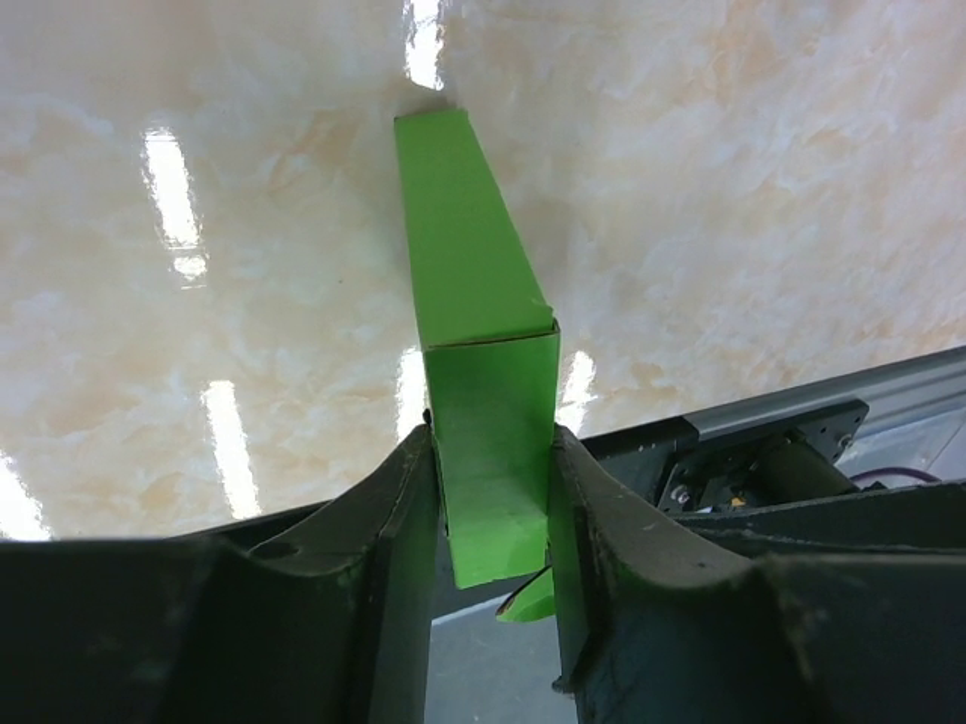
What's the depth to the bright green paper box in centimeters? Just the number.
10.8
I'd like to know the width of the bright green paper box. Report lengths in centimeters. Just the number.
2.4
